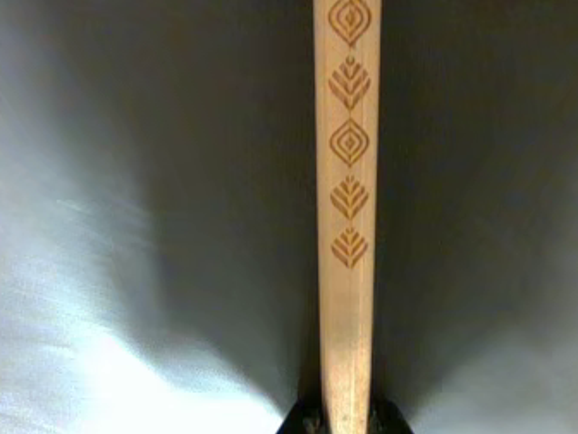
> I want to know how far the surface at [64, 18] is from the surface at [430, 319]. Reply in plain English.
approx 6.5 cm
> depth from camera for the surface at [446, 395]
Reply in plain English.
Approximately 9.1 cm.
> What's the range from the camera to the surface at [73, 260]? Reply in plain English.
Looks like 8.4 cm.
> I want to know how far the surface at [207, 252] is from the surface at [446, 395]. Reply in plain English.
Best guess: 4.7 cm.
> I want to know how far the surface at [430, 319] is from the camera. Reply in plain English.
The depth is 8.5 cm.
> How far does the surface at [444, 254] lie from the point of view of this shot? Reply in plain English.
8.1 cm.
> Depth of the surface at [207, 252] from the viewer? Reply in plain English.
I'd say 8.3 cm.
